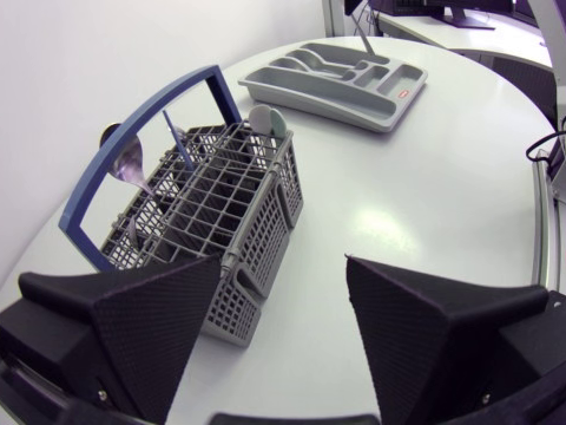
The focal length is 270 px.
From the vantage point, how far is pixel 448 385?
40 millimetres

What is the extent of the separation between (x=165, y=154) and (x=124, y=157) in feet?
0.317

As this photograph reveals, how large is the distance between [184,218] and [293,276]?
14.2 cm

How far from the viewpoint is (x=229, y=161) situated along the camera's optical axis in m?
0.254

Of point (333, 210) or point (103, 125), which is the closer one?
point (333, 210)

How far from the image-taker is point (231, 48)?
782mm

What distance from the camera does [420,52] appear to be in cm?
64.5

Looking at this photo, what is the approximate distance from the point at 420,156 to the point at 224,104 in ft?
1.014

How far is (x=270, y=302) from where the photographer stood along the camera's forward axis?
295mm

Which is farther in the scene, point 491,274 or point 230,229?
point 491,274

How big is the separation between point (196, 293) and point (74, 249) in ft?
1.629

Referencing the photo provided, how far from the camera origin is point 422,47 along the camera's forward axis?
669mm

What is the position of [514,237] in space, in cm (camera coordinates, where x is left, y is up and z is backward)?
(-31.3, -4.2, -26.2)

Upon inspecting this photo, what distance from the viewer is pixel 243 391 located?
0.771 ft

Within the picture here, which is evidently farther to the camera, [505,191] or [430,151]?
[430,151]

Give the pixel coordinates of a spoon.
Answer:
[125,159]

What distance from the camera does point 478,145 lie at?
372 millimetres

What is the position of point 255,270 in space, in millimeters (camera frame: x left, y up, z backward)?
(27, -57, -258)
